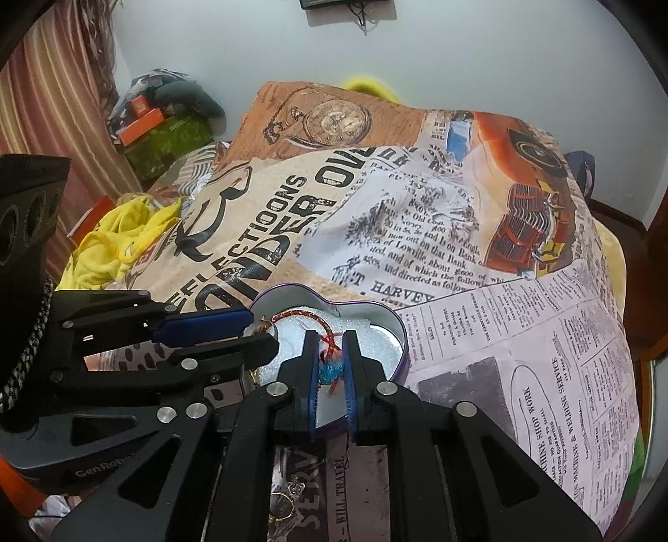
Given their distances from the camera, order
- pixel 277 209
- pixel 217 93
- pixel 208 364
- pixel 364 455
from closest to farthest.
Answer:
1. pixel 208 364
2. pixel 364 455
3. pixel 277 209
4. pixel 217 93

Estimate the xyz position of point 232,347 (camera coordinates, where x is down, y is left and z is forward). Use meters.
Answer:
(0.032, 0.042, 0.107)

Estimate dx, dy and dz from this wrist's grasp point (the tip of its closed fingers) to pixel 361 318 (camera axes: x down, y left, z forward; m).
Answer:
(-0.011, -0.021, 0.024)

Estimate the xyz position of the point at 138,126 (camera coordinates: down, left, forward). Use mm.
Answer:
(-817, 1021, 947)

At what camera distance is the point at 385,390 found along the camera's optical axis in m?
0.076

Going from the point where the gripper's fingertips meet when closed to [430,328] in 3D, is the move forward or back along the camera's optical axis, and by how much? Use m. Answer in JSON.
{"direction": "forward", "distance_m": 0.033}

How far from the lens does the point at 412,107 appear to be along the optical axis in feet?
3.308

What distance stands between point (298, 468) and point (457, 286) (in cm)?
16.5

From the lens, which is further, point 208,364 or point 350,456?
point 350,456

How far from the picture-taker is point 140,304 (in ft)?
0.394

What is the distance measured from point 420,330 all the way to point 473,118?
0.598 m

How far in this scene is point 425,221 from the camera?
0.713 ft

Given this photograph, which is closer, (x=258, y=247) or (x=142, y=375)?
(x=142, y=375)

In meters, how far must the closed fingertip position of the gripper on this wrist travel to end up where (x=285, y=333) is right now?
0.039

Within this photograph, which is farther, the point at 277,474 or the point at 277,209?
the point at 277,209

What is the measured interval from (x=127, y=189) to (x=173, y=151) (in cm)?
47.9

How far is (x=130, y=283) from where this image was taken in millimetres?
237

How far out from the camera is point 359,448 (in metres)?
0.121

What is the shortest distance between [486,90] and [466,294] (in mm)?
1239

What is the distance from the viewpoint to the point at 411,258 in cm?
20.0

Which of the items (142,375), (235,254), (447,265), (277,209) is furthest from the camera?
(277,209)

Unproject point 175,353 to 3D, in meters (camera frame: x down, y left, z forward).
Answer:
(0.033, 0.064, 0.093)

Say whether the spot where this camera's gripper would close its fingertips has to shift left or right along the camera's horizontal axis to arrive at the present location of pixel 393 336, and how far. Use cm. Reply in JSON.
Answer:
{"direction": "right", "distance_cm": 3.7}

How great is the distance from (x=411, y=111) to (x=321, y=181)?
0.490m

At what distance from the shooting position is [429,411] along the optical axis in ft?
0.225

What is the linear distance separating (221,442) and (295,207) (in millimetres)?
221

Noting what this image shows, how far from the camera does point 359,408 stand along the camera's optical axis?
7.1 centimetres
